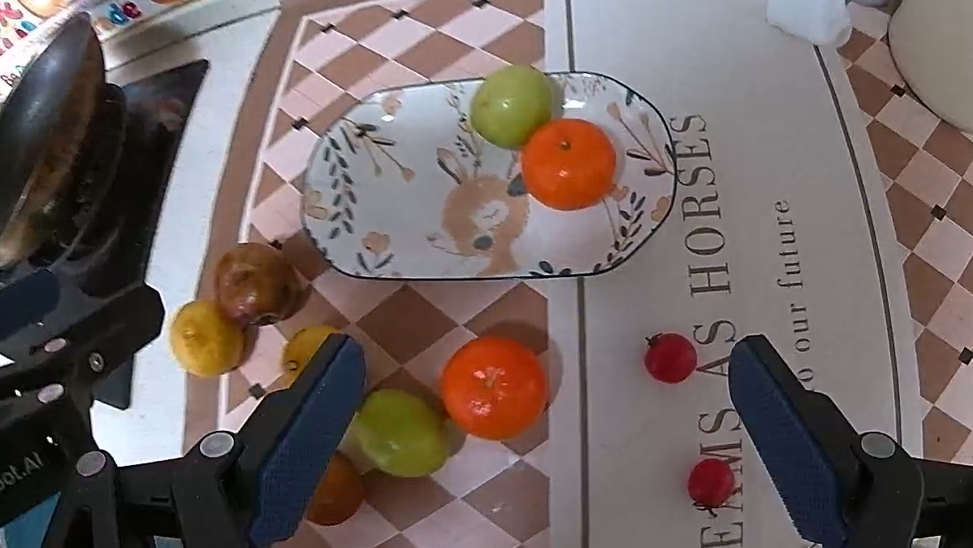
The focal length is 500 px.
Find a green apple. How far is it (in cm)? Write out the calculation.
Pixel: (512, 106)
Opposite edges: (479, 133), (546, 74)
Span in the image = √((546 - 479)² + (133 - 74)²) = 89 px
Actual span ≈ 6.2 cm
Distance = focal length × actual span / span in the image = 500 × 6.2 / 89 = 34.8 cm
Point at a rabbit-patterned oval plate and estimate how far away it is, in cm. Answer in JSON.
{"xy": [354, 155], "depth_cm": 39.2}
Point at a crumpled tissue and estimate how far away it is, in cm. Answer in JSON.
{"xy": [813, 9], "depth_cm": 40.5}
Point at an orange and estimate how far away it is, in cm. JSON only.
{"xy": [569, 165], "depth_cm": 31.6}
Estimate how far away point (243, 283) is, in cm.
30.9
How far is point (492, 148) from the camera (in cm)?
38.4
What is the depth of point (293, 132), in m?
0.427
